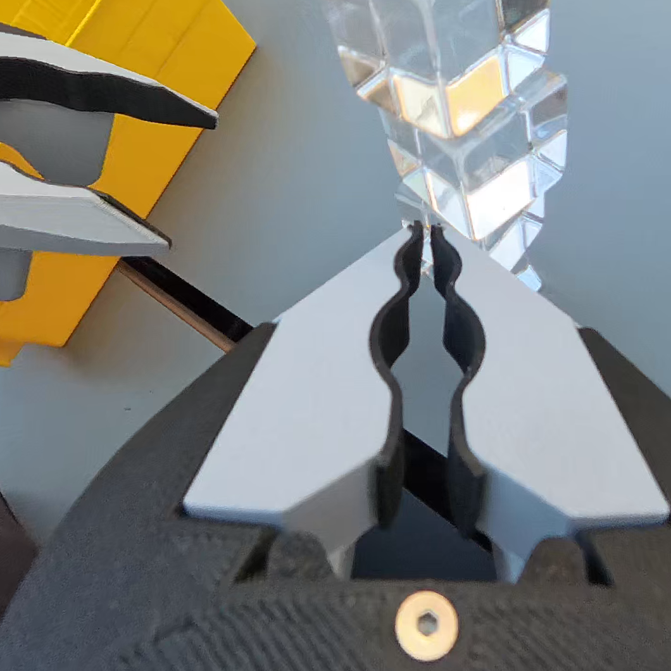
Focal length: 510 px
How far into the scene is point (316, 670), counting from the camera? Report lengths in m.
Relative to the camera, point (316, 670) sits at a depth of 0.052 meters.
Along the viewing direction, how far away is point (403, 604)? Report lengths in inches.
From the viewpoint of this photo, point (403, 604) is 2.2 inches away.
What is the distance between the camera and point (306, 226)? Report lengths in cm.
Point (306, 226) appears at a camera distance of 30.6 centimeters.
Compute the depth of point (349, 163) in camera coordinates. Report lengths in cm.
From where the picture was taken, point (349, 163) is about 29.9 centimeters away.
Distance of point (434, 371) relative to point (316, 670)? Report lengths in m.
From point (316, 670) to point (434, 371) it is 0.188 meters.
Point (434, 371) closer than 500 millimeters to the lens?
Yes.
